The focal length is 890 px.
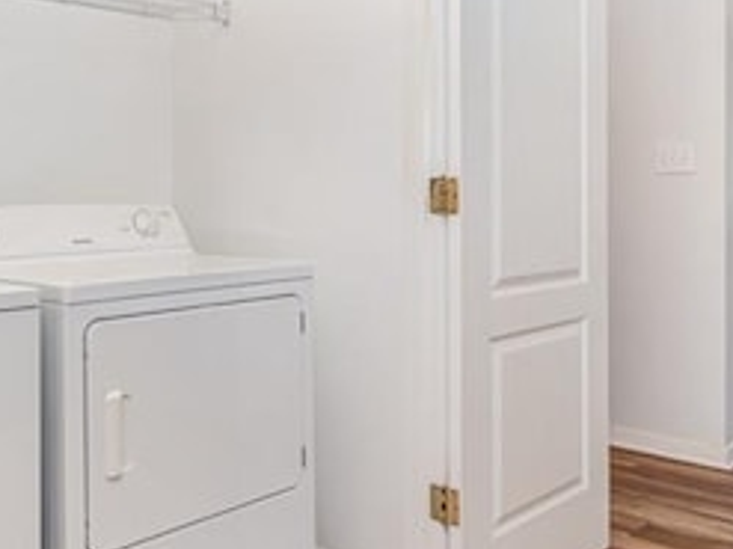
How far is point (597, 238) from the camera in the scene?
2.58 m

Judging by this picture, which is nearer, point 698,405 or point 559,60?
point 559,60

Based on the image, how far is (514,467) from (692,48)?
2.03 meters

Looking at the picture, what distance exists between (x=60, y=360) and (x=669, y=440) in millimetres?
2644

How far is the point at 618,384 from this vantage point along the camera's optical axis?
12.5 feet

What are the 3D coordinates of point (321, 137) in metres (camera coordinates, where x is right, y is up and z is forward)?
(-0.12, 0.39, 2.47)

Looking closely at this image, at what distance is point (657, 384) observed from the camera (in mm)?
3694

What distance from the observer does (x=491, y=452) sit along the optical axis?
2.23 m

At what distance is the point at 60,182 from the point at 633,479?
2300 millimetres

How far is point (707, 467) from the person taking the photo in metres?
3.51

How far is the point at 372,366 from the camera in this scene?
2.46 metres

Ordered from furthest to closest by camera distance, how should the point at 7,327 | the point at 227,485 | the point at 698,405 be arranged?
1. the point at 698,405
2. the point at 227,485
3. the point at 7,327

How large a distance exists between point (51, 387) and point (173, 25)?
1432mm

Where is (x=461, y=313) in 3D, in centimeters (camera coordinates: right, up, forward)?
(23, -9, 211)

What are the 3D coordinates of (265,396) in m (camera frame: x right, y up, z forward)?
(-0.24, -0.29, 2.21)

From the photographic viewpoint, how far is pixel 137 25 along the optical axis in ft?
9.17

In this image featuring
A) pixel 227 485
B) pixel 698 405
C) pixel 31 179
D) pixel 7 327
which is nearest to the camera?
pixel 7 327

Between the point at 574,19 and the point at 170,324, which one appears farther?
the point at 574,19

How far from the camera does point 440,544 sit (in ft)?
7.20

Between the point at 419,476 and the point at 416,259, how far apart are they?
521 mm

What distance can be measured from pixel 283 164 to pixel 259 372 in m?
0.67

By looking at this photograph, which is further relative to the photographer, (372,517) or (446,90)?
(372,517)

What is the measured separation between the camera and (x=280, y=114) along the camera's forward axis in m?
2.57
